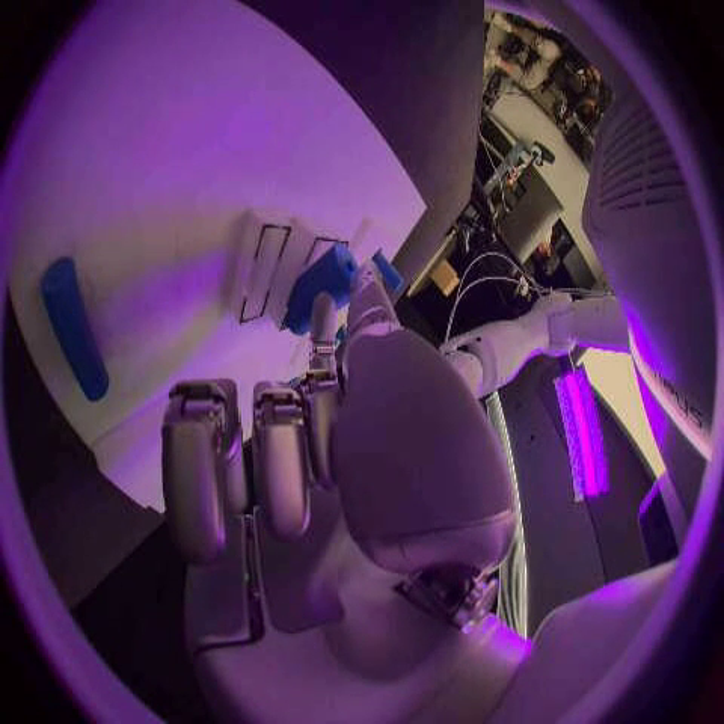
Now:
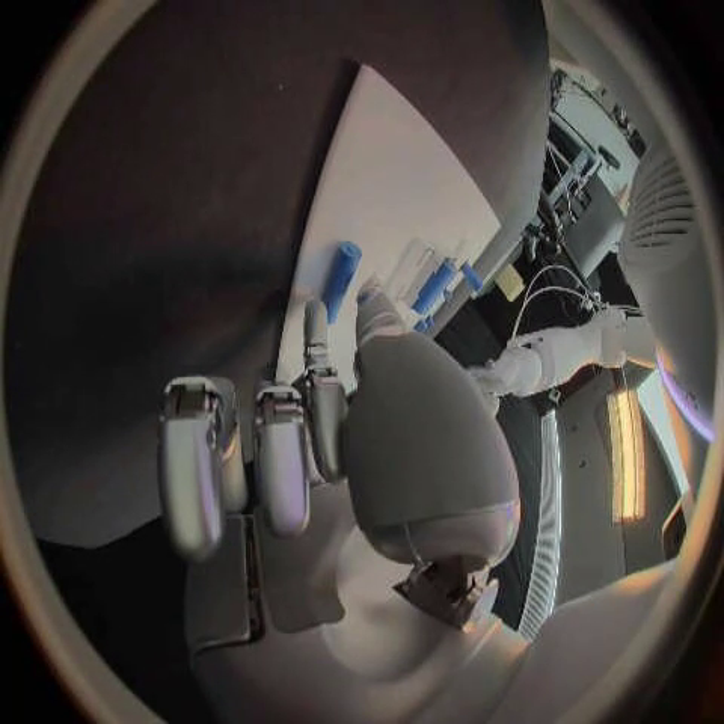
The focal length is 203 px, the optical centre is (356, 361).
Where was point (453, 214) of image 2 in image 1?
[331, 169]
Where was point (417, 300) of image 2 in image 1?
[289, 317]
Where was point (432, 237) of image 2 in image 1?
[293, 210]
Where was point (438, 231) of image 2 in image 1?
[305, 199]
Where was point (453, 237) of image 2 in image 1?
[344, 212]
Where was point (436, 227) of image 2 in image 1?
[296, 190]
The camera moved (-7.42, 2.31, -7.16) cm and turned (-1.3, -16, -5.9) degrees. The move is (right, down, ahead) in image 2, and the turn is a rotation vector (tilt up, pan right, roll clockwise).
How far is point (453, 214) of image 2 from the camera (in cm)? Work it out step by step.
Match in image 1: (331, 169)
Lens distortion: too large to triangulate
Depth ≈ 17.0 cm
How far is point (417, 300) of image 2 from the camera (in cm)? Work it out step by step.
Match in image 1: (289, 317)
Lens distortion: too large to triangulate
Depth ≈ 22.1 cm
